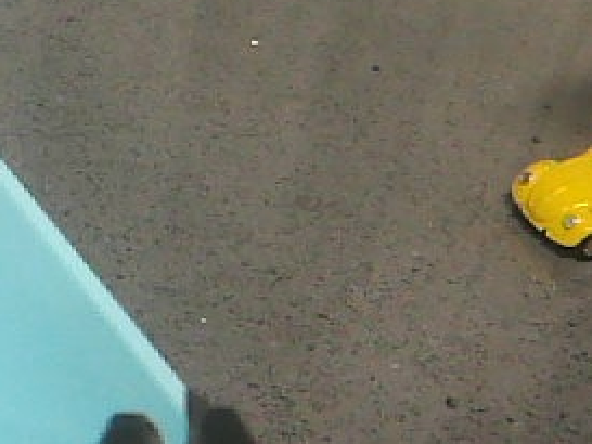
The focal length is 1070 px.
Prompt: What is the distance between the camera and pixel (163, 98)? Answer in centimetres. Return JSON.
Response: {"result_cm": 50.7}

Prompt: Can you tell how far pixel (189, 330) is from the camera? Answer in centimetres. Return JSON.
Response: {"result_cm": 38.3}

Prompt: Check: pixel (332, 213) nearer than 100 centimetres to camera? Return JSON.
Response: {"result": true}

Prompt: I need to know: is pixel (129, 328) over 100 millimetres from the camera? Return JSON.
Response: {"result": true}

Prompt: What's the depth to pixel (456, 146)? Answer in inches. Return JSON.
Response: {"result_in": 21.0}

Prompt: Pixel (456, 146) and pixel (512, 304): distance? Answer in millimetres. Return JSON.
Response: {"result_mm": 115}

